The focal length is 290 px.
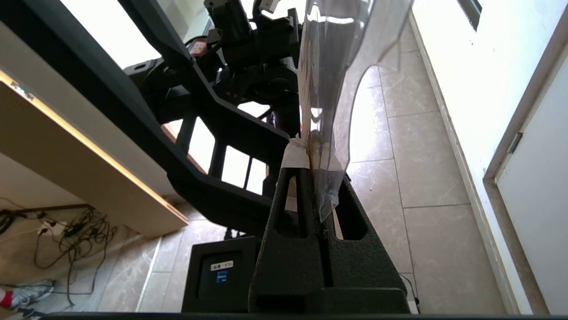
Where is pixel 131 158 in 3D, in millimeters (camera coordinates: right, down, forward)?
(-704, -18, 1318)

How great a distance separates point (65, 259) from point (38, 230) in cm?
50.3

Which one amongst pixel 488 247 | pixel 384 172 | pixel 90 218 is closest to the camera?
pixel 488 247

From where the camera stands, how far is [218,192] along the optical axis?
20.5 cm

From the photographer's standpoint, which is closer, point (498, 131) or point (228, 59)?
point (228, 59)

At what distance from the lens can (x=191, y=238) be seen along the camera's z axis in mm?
1635

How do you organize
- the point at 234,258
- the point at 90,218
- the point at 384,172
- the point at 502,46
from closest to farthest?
the point at 234,258 < the point at 502,46 < the point at 384,172 < the point at 90,218

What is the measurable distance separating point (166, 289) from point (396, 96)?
68.49 inches

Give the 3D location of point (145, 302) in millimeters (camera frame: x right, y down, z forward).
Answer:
(-724, 716, 1496)

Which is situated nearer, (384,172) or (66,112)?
(66,112)

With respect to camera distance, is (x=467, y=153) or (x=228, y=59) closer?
(x=228, y=59)

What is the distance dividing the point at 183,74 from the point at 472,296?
134.6 cm

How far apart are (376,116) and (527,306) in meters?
1.161

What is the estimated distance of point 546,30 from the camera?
699 millimetres

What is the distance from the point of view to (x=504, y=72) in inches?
35.81

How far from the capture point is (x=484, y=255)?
1.193 m

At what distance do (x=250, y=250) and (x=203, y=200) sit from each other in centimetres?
33.1

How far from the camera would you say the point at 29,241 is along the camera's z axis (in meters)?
2.094

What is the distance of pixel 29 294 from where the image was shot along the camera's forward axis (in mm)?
1630

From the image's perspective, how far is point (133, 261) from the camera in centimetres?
167.2

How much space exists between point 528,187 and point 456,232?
0.428 m

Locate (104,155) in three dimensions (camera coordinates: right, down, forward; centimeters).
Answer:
(-76.1, -3.0, 121.4)

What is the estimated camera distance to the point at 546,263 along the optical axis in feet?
2.843
